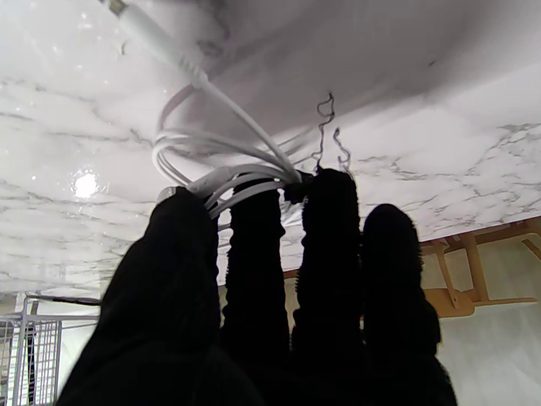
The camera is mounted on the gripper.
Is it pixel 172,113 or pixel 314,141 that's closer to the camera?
pixel 172,113
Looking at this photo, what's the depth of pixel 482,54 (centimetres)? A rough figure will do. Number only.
11
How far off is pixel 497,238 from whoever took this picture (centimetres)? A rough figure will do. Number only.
61
